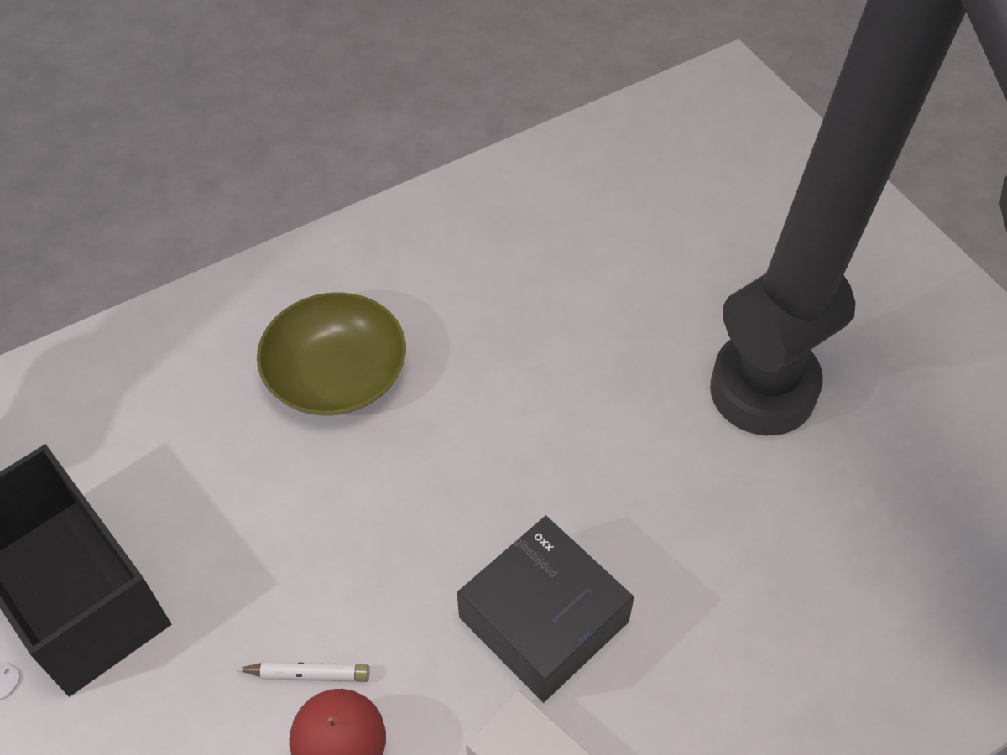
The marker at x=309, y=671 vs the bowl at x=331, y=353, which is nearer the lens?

marker

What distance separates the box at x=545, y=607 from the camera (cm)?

84.7

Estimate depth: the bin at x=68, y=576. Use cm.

91.2

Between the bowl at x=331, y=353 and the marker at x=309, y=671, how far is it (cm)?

28.8

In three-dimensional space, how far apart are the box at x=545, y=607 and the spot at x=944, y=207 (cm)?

167.1

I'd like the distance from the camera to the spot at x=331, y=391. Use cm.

100.5

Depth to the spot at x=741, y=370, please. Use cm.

96.9

